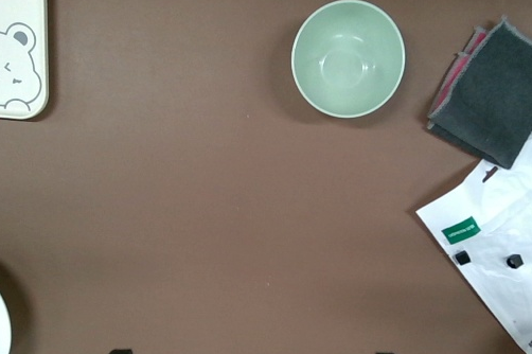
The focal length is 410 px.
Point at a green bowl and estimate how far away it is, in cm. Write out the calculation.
Pixel: (348, 58)
Opposite edges: (291, 58), (405, 58)
Size in the image = 405 − 291 = 114 px
Physical size ≈ 12.2 cm
Distance from the camera = focal length × physical size ÷ size in the image = 410 × 12.2 ÷ 114 = 43.9 cm
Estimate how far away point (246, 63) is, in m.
0.490
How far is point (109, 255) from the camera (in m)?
0.532
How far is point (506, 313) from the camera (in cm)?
53.6
